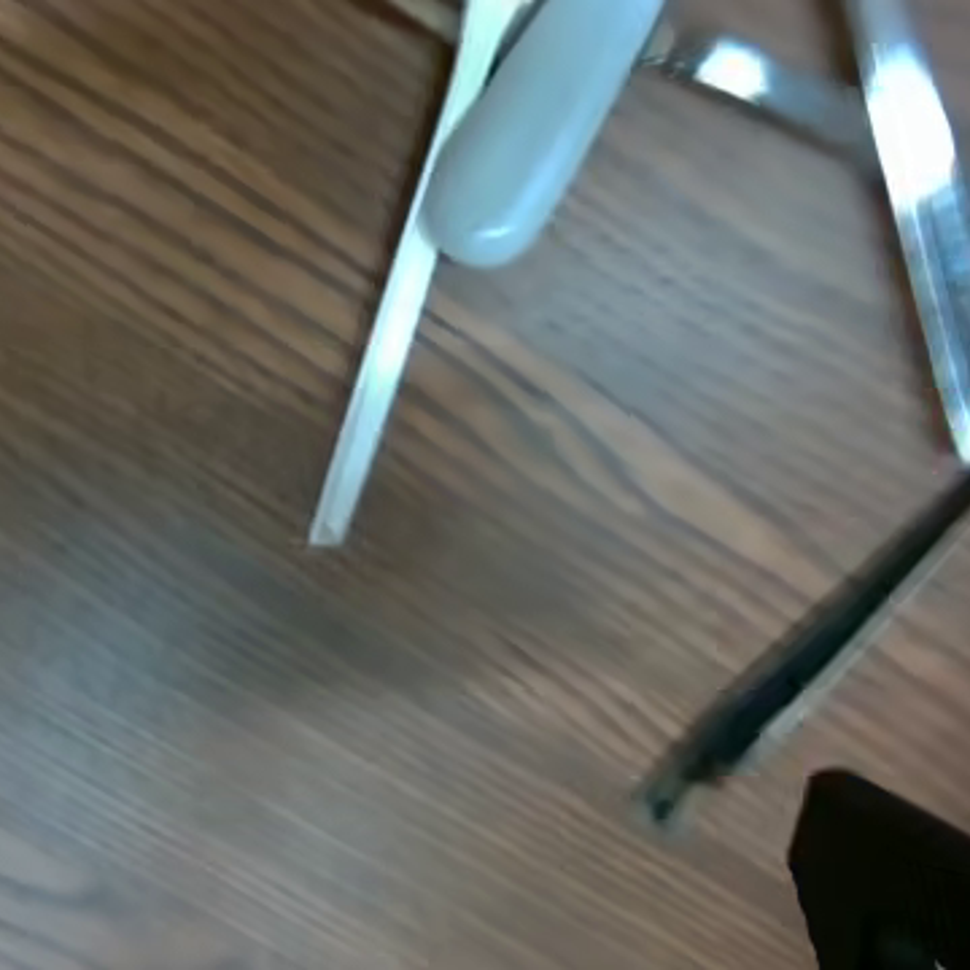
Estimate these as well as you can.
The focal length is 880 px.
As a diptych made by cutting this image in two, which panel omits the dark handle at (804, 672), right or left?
left

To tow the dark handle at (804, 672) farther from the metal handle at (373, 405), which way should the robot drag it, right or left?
right

